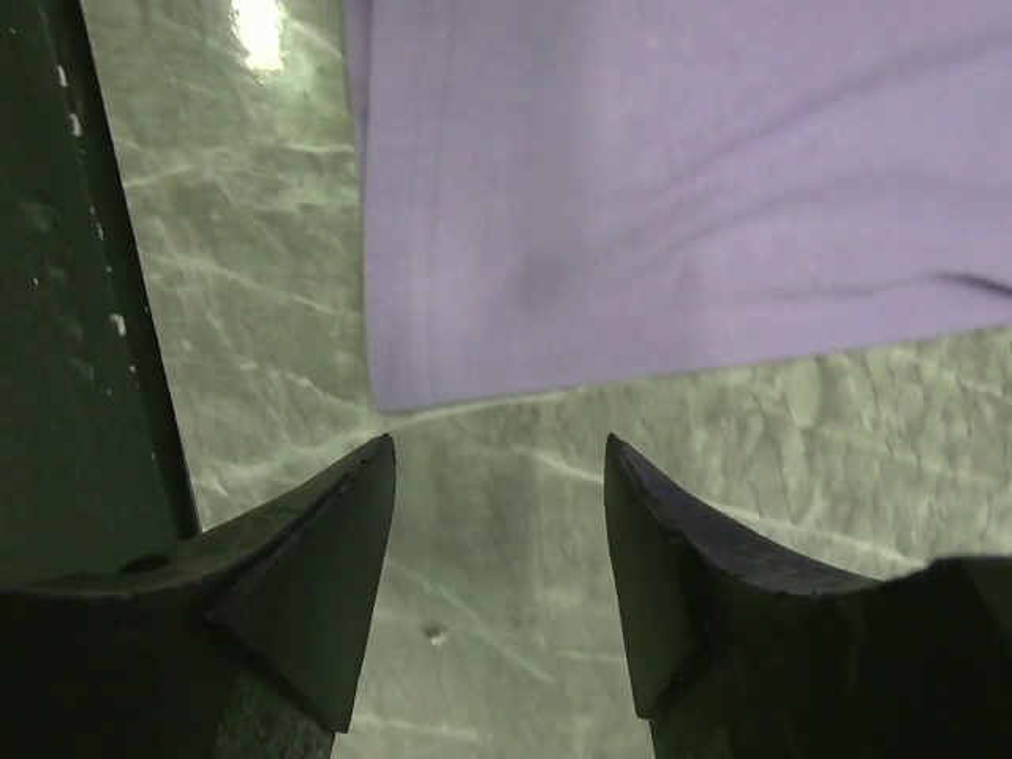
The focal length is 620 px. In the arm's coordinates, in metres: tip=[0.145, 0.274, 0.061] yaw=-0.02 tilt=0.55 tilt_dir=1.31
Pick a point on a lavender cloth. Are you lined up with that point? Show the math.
Lavender cloth: pixel (620, 188)
Going straight down, the gripper lands at: (480, 380)
Error right in the picture ≈ 0.043 m
Error up in the picture ≈ 0.058 m
Picture right, in the arm's axes = (cos(yaw), sin(yaw)) = (cos(-0.02), sin(-0.02)) = (1.000, -0.020)
Picture up, in the arm's axes = (-sin(yaw), cos(yaw)) = (0.020, 1.000)
Move = error right × picture right + error up × picture up = 0.043 × (1.000, -0.020) + 0.058 × (0.020, 1.000) = (0.044, 0.057) m
Goal = tip + move = (0.145, 0.274) + (0.044, 0.057) = (0.189, 0.331) m
Length of the move = √(0.044² + 0.057²) = 0.072 m
Lined up (within 0.02 m)? 0.072 ≥ 0.02, so no
